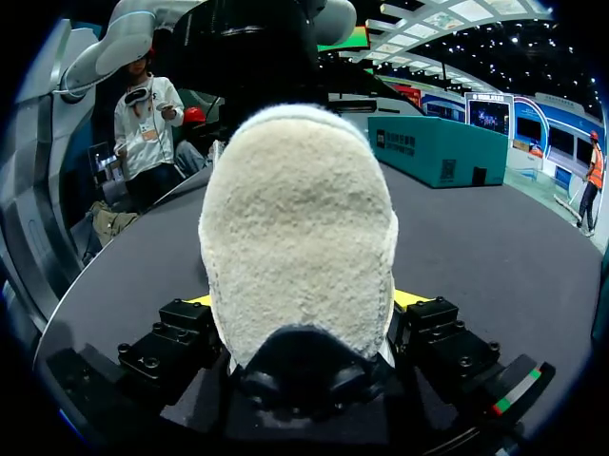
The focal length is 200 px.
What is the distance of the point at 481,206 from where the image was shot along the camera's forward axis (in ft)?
0.840

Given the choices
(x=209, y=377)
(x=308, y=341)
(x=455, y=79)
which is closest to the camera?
(x=308, y=341)

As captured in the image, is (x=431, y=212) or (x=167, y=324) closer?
(x=167, y=324)

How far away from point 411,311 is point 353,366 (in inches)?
1.39

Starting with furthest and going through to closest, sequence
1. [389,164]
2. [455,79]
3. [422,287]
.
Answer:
[455,79] > [389,164] > [422,287]

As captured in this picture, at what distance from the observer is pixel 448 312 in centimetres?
6.3

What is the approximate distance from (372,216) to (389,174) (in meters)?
0.422

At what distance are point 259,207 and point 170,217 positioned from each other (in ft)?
1.140

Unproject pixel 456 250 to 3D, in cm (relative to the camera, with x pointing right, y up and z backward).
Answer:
(15.5, -3.3, -17.0)

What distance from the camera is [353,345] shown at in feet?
0.185

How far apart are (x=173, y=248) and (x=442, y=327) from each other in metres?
0.274

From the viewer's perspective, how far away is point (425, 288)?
0.447 feet

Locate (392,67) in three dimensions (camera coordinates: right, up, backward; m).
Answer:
(2.331, 4.229, -4.124)

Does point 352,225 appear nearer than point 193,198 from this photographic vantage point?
Yes

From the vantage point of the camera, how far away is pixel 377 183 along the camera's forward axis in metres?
0.060

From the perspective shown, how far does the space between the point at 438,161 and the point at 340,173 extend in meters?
0.366

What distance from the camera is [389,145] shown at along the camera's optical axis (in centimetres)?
49.6

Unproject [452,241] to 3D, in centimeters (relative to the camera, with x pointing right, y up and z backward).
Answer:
(16.1, -2.6, -18.4)

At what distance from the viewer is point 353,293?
0.189 feet

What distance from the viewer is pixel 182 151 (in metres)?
1.449

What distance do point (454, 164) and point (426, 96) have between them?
5.727 m

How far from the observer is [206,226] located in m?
0.061
